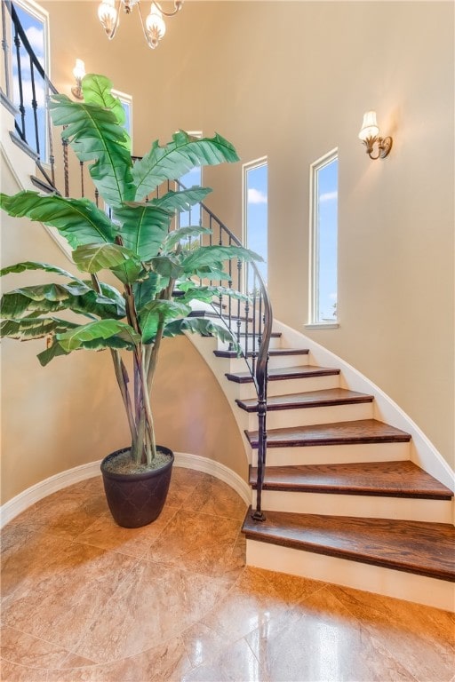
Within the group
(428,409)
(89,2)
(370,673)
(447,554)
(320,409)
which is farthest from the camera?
(89,2)

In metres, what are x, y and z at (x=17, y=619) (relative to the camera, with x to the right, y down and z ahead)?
(-0.98, 1.29, 1.33)

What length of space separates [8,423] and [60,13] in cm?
464

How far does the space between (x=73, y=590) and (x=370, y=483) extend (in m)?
1.73

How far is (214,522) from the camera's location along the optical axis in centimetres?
203

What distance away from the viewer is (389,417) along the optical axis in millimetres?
2205

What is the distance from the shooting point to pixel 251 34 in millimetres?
3652

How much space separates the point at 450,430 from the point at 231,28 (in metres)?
5.37

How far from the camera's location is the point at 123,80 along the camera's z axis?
388 centimetres

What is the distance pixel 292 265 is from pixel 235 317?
3.35 ft

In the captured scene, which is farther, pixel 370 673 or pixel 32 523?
pixel 32 523

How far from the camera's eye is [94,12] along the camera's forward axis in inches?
141

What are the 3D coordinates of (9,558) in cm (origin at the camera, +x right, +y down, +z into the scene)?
(-129, 128, 169)

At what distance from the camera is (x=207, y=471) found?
274cm

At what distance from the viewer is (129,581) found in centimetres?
154

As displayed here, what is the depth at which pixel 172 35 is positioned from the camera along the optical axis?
4.08 metres

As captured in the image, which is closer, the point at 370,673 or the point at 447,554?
the point at 370,673

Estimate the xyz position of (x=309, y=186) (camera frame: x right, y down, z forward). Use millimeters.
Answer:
(922, -1739, 3207)

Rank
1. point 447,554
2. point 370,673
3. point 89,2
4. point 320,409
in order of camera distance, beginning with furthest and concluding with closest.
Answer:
1. point 89,2
2. point 320,409
3. point 447,554
4. point 370,673

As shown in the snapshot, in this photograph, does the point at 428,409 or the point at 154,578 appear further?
the point at 428,409

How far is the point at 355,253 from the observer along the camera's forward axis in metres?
2.60

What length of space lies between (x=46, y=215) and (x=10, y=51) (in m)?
1.89

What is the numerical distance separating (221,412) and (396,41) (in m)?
3.18
